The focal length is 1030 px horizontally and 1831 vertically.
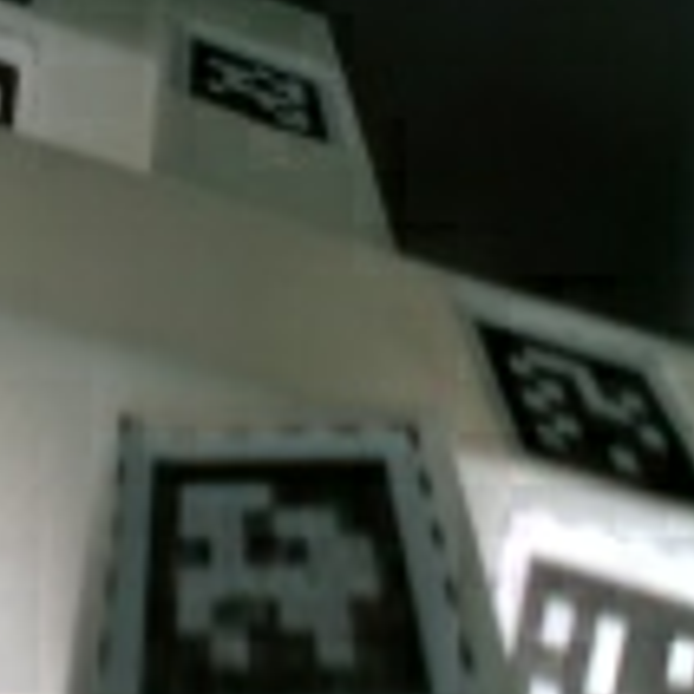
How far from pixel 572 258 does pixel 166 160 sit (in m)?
0.104

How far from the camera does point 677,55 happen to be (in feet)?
0.653

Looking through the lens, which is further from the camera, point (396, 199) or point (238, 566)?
point (396, 199)

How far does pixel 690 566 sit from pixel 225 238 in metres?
0.049

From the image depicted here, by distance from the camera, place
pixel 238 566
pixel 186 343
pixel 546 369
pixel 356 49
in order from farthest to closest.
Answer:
pixel 356 49 → pixel 546 369 → pixel 186 343 → pixel 238 566

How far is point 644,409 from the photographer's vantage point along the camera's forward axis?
0.385 feet

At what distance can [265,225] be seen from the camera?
118mm

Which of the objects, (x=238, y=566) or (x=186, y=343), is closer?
(x=238, y=566)

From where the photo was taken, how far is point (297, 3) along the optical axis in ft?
0.614

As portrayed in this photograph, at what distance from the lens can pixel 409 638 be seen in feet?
0.230

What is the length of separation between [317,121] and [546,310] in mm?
41

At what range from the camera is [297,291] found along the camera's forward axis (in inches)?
4.30

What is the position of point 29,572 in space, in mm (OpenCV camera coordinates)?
(-29, 12, 92)

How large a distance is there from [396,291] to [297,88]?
0.157ft

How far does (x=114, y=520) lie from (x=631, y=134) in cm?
14.7

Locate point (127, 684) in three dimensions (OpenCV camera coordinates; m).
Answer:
(-0.014, 0.012, 0.065)

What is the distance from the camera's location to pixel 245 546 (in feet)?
0.245

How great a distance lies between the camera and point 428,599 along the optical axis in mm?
73

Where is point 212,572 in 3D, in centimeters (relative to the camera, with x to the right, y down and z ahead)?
(-0.9, 0.9, 7.3)

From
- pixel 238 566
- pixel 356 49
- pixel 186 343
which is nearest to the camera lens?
pixel 238 566

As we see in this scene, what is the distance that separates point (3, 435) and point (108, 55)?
7.1 cm

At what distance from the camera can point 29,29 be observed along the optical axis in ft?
0.497

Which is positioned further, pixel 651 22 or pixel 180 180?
pixel 651 22
